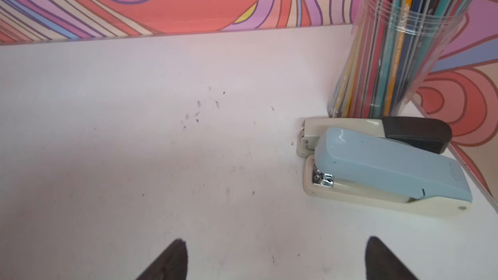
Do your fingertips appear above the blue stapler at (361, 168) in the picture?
No.
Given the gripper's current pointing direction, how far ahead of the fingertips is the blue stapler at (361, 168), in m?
Looks like 0.101 metres.
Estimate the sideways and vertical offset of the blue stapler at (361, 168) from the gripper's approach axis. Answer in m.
The gripper should go 0.072 metres to the right and 0.039 metres down.
